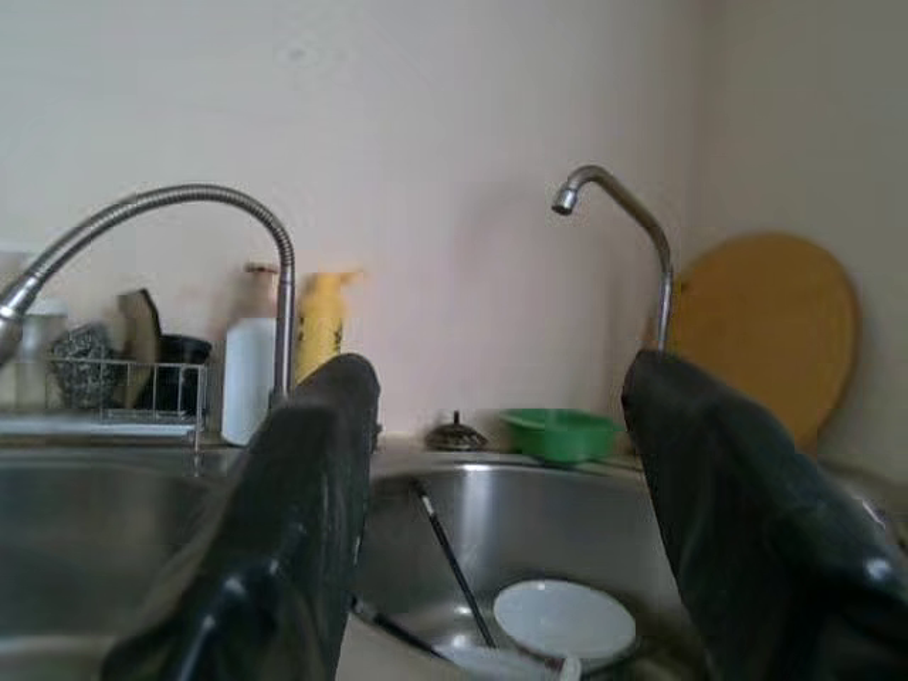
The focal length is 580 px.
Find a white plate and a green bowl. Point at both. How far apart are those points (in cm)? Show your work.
White plate: at (563, 620), depth ≈ 54.7 cm
Green bowl: at (556, 430), depth ≈ 63.4 cm
Offset in the image plane ≈ 16.7 cm
Depth offset = 63.4 - 54.7 = 8.7 cm
Total distance = √(offset in the image plane² + depth offset²) = √(16.7² + 8.7²) = 18.8 cm
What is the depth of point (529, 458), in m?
0.655
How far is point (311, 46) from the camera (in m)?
0.666
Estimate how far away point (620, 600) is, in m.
0.578
